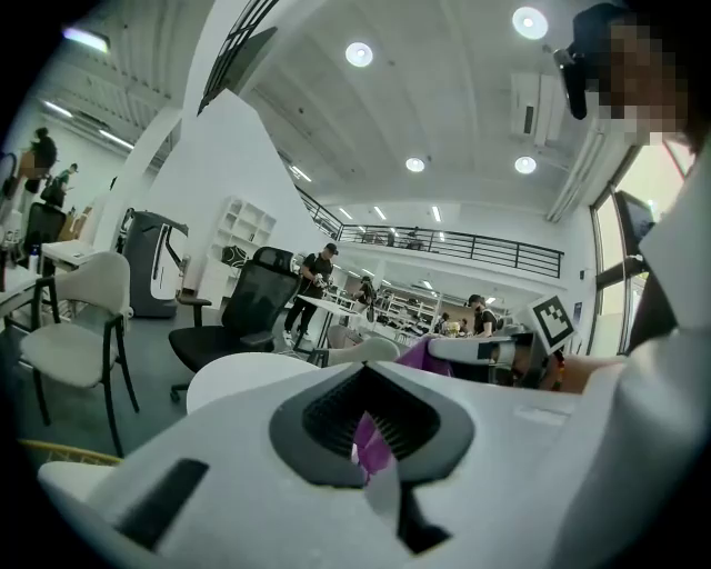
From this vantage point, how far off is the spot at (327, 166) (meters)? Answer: 6.26 metres
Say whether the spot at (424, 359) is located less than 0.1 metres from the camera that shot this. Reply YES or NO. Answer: NO
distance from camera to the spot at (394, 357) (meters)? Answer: 0.90 metres
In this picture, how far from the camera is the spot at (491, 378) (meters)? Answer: 0.16 metres
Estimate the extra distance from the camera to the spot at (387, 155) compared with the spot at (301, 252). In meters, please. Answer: 1.16 metres
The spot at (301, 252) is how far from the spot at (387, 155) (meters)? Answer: 4.70 metres
